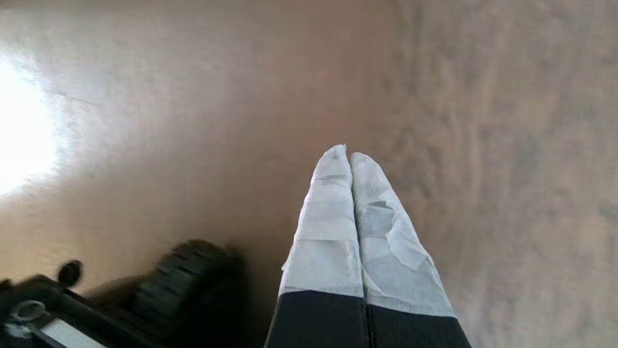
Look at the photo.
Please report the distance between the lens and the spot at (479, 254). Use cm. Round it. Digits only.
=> 37
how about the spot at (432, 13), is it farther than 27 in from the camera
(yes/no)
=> no
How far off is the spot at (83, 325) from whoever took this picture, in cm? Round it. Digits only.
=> 32
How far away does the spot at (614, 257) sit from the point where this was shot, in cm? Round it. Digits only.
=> 32
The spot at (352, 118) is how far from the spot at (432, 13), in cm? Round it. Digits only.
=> 11
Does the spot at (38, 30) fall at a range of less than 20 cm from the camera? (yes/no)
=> no
